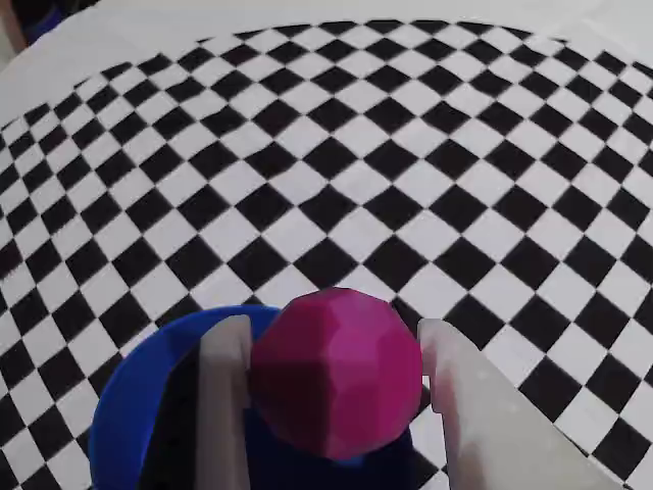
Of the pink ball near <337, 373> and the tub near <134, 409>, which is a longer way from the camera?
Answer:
The tub, it's more distant.
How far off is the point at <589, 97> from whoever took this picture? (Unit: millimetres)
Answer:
The depth is 286 mm.
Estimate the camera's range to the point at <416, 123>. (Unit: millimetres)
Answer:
Roughly 275 mm.
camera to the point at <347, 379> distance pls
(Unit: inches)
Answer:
I'd say 4.3 in.
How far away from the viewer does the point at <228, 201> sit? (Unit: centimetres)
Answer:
Close to 25.0 cm.
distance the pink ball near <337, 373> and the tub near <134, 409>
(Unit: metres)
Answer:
approx 0.106 m
